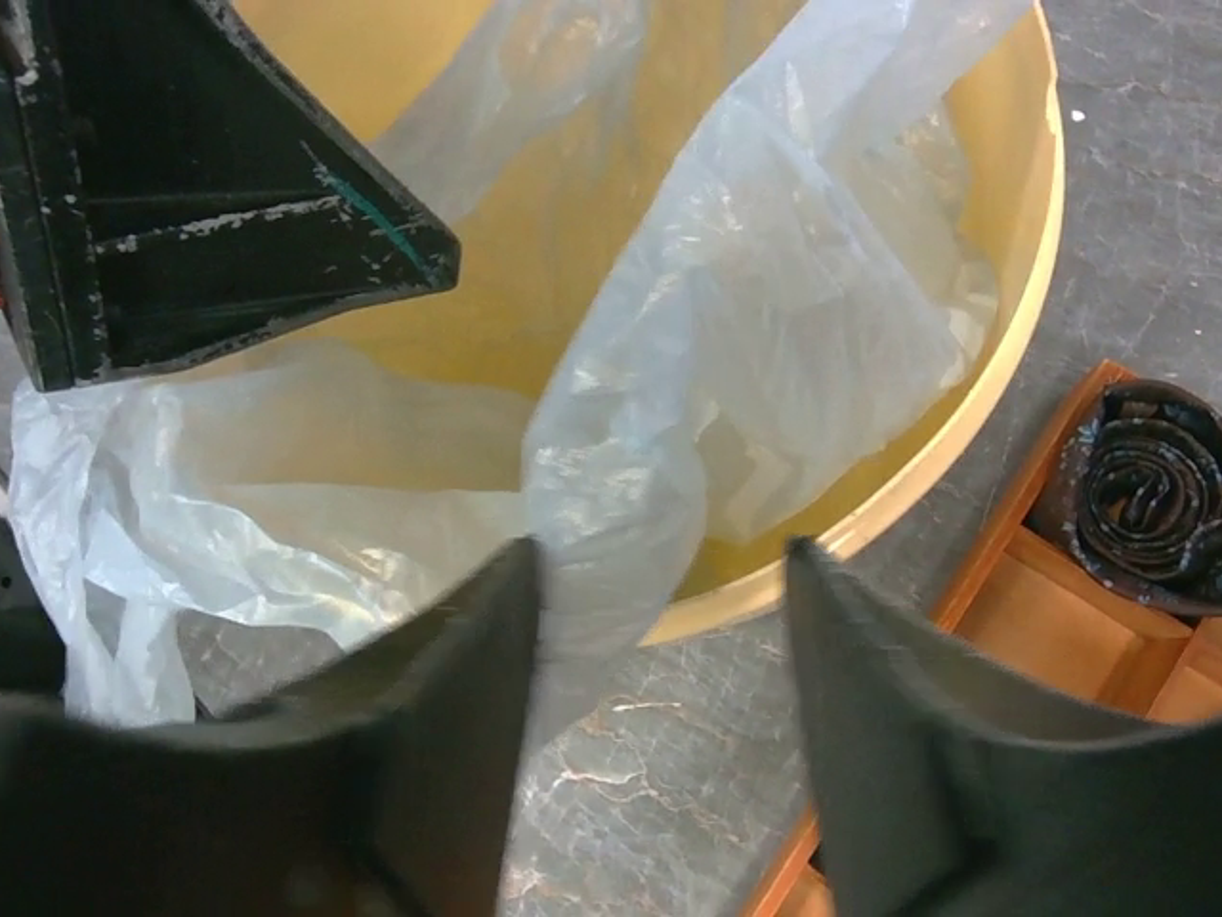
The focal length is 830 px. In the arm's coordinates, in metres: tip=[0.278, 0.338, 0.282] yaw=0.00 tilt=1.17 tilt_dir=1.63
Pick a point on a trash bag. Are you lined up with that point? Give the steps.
Trash bag: at (289, 535)
Where the gripper would land if it went straight down: (661, 553)
Offset right in the image ~ -0.077 m
Offset up in the image ~ 0.006 m
Image right, in the arm's axes = (cos(yaw), sin(yaw)) = (cos(0.00), sin(0.00)) = (1.000, 0.000)
Image up, in the arm's axes = (-sin(yaw), cos(yaw)) = (0.000, 1.000)
Move = offset right * image right + offset up * image up = -0.077 * (1.000, 0.000) + 0.006 * (0.000, 1.000) = (-0.077, 0.006) m
Goal = tip + move = (0.278, 0.338) + (-0.077, 0.006) = (0.201, 0.344) m
Length of the move = sqrt((-0.077)**2 + 0.006**2) = 0.077 m
Lined up (within 0.02 m)? 0.077 >= 0.02, so no
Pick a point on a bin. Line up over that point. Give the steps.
Bin: at (367, 48)
Where the gripper would land if it went straight down: (661, 553)
Offset right in the image ~ -0.097 m
Offset up in the image ~ 0.163 m
Image right, in the arm's axes = (cos(yaw), sin(yaw)) = (cos(0.00), sin(0.00)) = (1.000, 0.000)
Image up, in the arm's axes = (-sin(yaw), cos(yaw)) = (0.000, 1.000)
Move = offset right * image right + offset up * image up = -0.097 * (1.000, 0.000) + 0.163 * (0.000, 1.000) = (-0.097, 0.163) m
Goal = tip + move = (0.278, 0.338) + (-0.097, 0.163) = (0.181, 0.501) m
Length of the move = sqrt((-0.097)**2 + 0.163**2) = 0.190 m
Lined up to begin with (within 0.02 m)? 0.190 >= 0.02, so no
